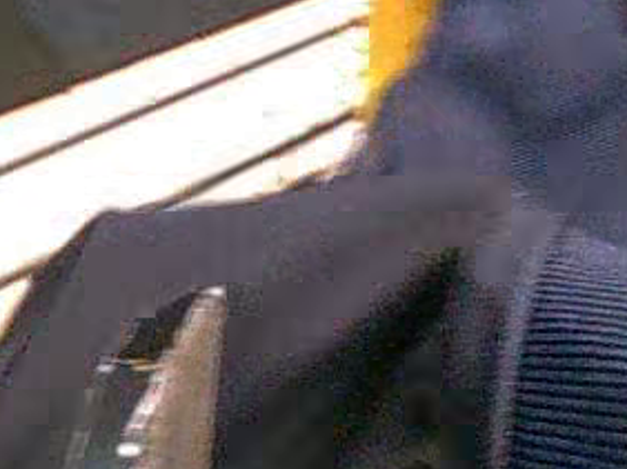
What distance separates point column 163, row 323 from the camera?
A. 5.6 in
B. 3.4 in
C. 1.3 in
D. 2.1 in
B. 3.4 in
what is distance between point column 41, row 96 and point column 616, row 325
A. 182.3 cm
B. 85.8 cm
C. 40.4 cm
B. 85.8 cm
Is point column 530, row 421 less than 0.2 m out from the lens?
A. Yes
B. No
A. Yes
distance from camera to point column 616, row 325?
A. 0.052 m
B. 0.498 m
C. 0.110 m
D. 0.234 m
C. 0.110 m
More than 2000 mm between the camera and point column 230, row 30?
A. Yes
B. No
B. No
